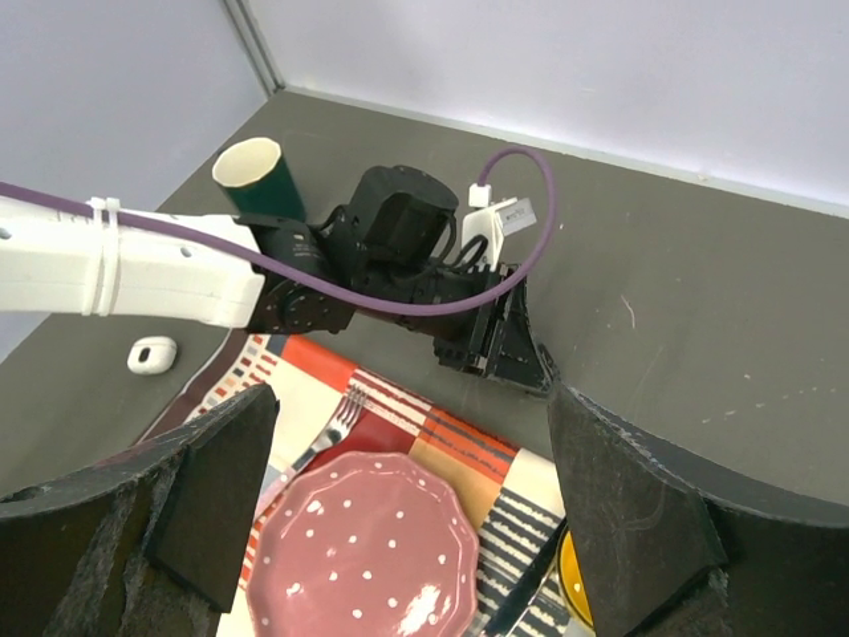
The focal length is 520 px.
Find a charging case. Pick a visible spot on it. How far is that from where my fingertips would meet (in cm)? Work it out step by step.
Where the fingertips would meet: pixel (411, 393), depth: about 14.9 cm
Charging case: pixel (153, 354), depth: about 59.1 cm
Forward = object depth - fingertip depth = 59.1 - 14.9 = 44.2 cm
Right of the fingertips: about -30.7 cm
Down from the fingertips: about 1.7 cm
Straight-line distance = sqrt(forward^2 + right^2 + down^2) = sqrt(44.2^2 + (-30.7)^2 + 1.7^2) = 53.8 cm
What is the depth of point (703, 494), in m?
0.07
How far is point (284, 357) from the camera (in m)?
0.57
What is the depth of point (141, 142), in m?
0.77
